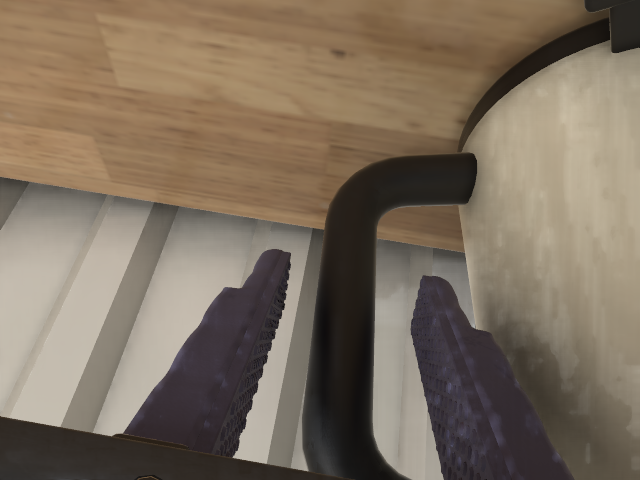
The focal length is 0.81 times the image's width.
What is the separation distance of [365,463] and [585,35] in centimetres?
17.7

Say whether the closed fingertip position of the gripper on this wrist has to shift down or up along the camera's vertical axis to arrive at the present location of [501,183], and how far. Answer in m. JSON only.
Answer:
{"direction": "up", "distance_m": 0.043}

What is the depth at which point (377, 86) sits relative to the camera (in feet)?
0.82

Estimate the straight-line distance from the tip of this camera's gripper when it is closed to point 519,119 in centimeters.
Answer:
9.6

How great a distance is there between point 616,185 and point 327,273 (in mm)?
101

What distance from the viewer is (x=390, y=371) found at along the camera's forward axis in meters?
0.33

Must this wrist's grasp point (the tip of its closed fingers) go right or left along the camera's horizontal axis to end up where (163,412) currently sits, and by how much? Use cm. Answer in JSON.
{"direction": "left", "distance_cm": 4.2}

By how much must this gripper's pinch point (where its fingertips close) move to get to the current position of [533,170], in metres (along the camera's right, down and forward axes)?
(0.066, -0.046, -0.013)

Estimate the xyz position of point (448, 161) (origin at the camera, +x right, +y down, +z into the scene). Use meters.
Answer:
(0.056, -0.034, 0.229)

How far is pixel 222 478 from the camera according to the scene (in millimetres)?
71

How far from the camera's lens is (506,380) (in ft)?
0.43

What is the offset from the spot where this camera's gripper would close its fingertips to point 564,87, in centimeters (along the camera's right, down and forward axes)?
(8.0, -7.8, -0.9)

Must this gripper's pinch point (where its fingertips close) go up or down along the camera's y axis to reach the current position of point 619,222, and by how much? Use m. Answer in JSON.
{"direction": "up", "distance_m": 0.026}

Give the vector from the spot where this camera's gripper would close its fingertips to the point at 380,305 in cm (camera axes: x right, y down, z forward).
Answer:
(2.9, 2.4, 15.1)

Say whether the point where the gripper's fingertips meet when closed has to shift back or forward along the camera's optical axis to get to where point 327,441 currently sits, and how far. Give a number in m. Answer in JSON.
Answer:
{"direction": "back", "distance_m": 0.046}

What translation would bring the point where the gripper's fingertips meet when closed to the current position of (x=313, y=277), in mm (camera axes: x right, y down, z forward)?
(-17, 5, 151)

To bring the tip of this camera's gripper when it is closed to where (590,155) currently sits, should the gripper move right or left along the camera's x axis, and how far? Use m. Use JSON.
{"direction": "right", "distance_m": 0.080}

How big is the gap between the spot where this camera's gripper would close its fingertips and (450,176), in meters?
0.07

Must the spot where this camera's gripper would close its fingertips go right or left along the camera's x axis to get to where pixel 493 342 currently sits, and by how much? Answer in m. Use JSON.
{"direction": "right", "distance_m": 0.038}

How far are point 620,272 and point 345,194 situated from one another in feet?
0.34
